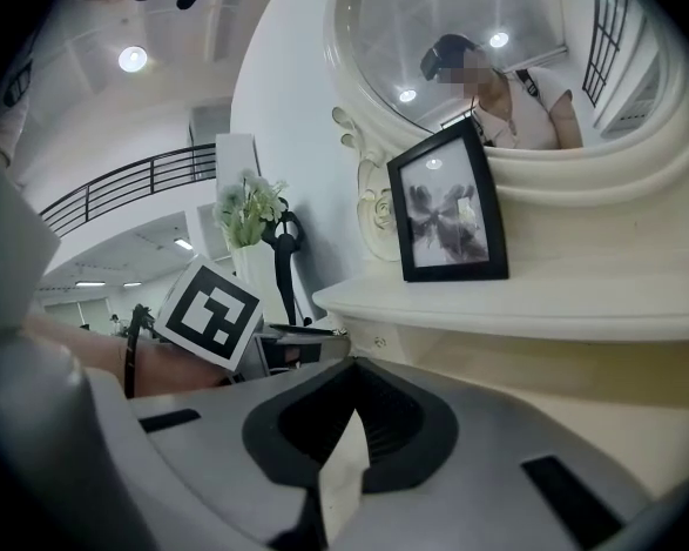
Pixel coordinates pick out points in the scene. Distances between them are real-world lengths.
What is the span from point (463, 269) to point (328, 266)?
0.466m

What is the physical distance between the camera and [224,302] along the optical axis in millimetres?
118

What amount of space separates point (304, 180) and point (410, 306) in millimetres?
569

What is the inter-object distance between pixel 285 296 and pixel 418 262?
14.29 inches

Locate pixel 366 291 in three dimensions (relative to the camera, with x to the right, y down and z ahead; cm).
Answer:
(2.9, 2.1, 22.8)

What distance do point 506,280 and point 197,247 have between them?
140.44 inches

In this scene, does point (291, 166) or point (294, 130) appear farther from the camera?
point (291, 166)

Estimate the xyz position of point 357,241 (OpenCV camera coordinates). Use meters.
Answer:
(0.030, -0.081, 0.413)

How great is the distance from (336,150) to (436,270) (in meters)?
0.370

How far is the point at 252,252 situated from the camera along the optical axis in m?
0.317

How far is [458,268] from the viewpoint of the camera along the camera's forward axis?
153mm

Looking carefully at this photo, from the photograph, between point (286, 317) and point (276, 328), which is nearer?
point (276, 328)

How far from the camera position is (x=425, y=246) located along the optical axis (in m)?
0.181

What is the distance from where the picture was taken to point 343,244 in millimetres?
473

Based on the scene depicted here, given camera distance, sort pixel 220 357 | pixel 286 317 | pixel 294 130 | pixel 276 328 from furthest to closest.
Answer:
pixel 294 130 → pixel 286 317 → pixel 276 328 → pixel 220 357

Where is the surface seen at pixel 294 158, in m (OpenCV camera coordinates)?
(-0.188, -0.424, 0.565)

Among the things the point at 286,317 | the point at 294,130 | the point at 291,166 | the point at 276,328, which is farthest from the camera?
the point at 291,166

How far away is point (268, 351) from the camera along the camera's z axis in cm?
14.1

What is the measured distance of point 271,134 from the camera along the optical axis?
70.0 centimetres

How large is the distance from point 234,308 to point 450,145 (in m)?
0.242

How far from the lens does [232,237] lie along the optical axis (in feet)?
1.007

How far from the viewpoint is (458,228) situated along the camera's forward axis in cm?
14.7

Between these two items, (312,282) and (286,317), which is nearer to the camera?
(286,317)
